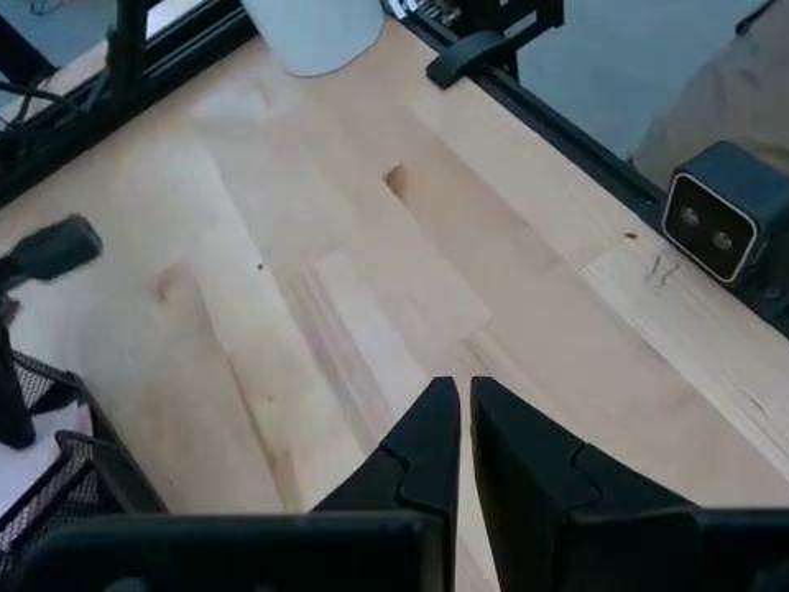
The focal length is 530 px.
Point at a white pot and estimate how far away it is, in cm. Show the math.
Pixel: (318, 32)
Edges: (263, 38), (377, 38)
Size in the image = 377 - 263 = 114 px
True size ≈ 8.7 cm
Depth = focal length * true size / size in the image = 530 * 8.7 / 114 = 40.4 cm
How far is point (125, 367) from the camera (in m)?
0.337
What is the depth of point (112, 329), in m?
0.357
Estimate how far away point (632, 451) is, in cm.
21.8
